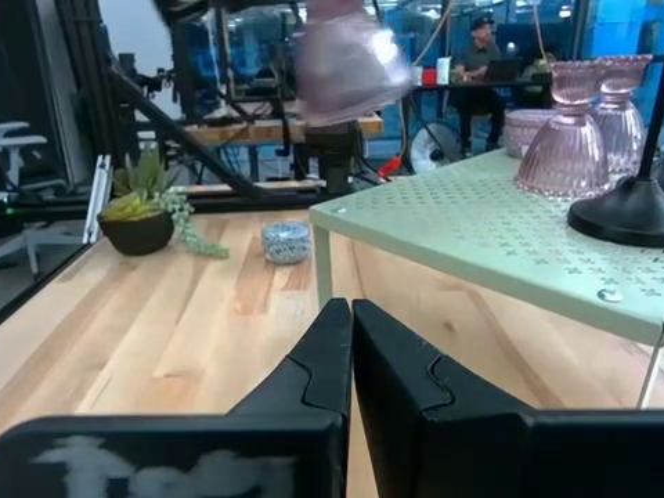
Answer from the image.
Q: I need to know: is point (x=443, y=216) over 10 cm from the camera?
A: Yes
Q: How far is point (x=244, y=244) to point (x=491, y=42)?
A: 335.2 cm
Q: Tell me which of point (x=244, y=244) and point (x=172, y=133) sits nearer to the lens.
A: Point (x=244, y=244)
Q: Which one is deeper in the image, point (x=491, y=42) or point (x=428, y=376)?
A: Point (x=491, y=42)
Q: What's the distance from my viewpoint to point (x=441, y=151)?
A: 322.8 cm
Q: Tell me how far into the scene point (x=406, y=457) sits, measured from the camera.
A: 6.9 cm
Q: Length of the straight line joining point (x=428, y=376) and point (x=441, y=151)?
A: 332.4 cm
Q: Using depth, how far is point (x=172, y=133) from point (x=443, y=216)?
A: 56.4 cm
